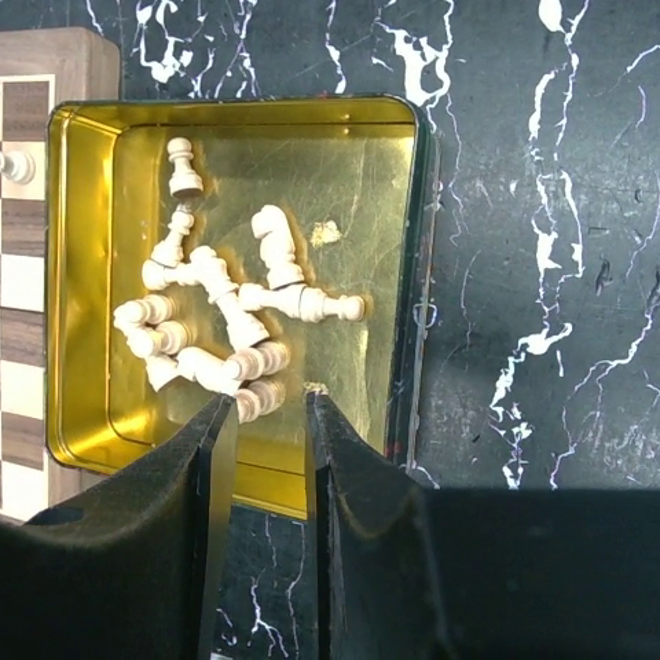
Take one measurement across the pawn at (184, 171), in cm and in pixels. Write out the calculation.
True span ≈ 2.9 cm
Opposite edges: (182, 137), (187, 198)
Span in the image = √((187 - 182)² + (198 - 137)²) = 61 px
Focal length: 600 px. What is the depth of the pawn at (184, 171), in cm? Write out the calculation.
Distance = focal length · true span / span in the image = 600 · 2.9 / 61 = 28.5 cm
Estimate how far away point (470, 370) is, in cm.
26.7
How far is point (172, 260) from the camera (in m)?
0.294
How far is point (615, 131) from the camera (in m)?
0.237
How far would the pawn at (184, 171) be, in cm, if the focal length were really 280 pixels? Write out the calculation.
Distance = focal length · true span / span in the image = 280 · 2.9 / 61 = 13.3 cm
